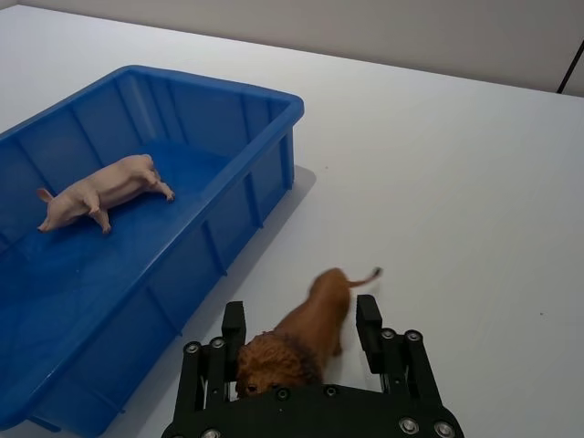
How distant is the surface at (267,145) from the surface at (53,355)? Reply in plain English.
roughly 15cm
How far does the surface at (570,391) lie from the point of view of this shot? Reply in plain English.
The surface at (570,391) sits about 18cm away.
How far does the surface at (129,45) sit from the surface at (570,391)? Reply in plain English.
Around 63cm.
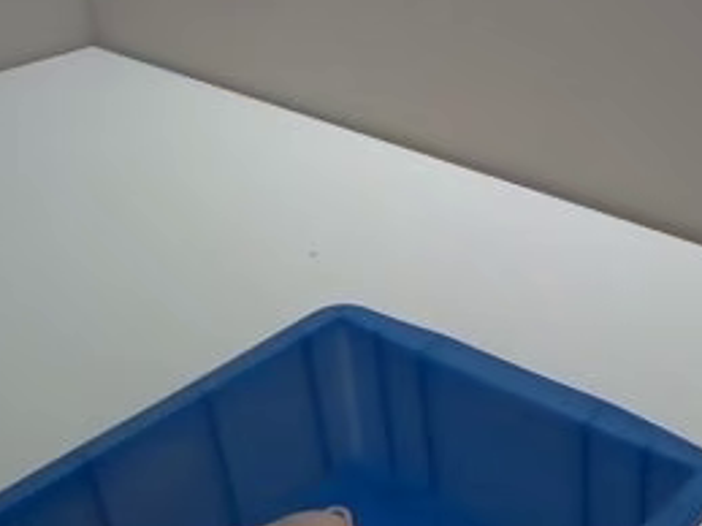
How distant is the surface at (456,267) from the surface at (540,88)? Reply in plain English.
roughly 13cm
How far does the surface at (540,88) lie from the point of view of this shot? Reply in plain English.
The surface at (540,88) sits about 64cm away.
How far does the surface at (182,492) sit from the surface at (185,399)? Reply in plain English.
Around 3cm.
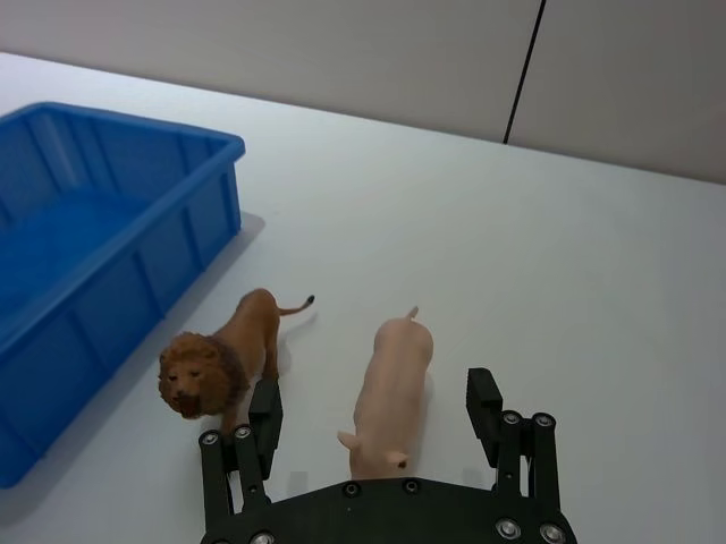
How distant is the surface at (455,70) from the surface at (680,467)? Reply in plain English.
roughly 40cm
How far does the surface at (145,49) lie from the point of view of this shot? Reply in plain English.
The surface at (145,49) sits about 56cm away.
How far does the surface at (327,249) sit from the surface at (648,473)? Reply in plain English.
Around 24cm.
